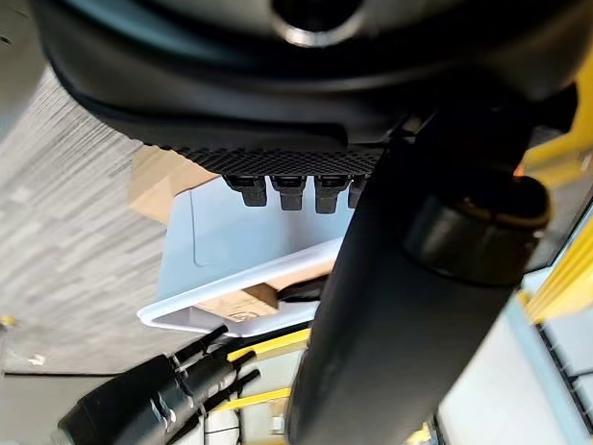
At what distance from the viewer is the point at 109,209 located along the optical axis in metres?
1.006

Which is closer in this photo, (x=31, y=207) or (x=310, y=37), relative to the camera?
(x=310, y=37)

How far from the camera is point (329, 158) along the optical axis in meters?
0.073

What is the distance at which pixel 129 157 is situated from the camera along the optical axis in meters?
0.842

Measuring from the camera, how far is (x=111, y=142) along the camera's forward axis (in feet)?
2.607

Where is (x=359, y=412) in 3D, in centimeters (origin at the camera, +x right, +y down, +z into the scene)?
(1.6, 4.6, 6.9)

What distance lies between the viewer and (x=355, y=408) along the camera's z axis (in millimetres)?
69

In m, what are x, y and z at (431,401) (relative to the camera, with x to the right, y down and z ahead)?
(0.030, 0.040, 0.063)

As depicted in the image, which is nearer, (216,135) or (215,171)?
(216,135)

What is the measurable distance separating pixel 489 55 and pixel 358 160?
0.035 meters

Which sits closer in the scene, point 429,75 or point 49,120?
point 429,75

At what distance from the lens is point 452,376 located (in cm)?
5.8

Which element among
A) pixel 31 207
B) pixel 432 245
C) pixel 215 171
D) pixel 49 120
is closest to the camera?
pixel 432 245

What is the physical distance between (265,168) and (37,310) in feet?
6.851

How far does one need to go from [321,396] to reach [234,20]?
7.8cm

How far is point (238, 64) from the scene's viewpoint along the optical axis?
48mm

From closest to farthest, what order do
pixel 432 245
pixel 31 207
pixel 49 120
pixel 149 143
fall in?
pixel 432 245
pixel 149 143
pixel 49 120
pixel 31 207

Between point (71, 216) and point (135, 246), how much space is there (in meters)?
0.238

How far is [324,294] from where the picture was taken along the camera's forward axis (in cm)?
6.6

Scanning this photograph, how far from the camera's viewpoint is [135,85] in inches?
2.07

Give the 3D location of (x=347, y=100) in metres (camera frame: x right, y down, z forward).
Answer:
(0.009, -0.021, 0.050)

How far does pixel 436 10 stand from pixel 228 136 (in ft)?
0.139

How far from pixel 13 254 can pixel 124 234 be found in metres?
0.447
